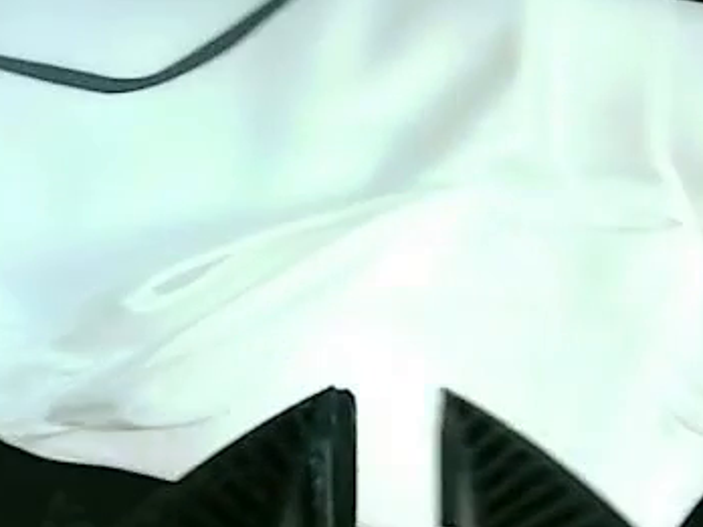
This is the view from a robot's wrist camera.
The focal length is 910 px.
* **depth of the spot at x=421, y=503:** 19.9 cm
* **camera depth of the spot at x=45, y=378:** 19.5 cm
* **the spot at x=641, y=455 camera range:** 19.2 cm
* **depth to the spot at x=417, y=354:** 19.0 cm
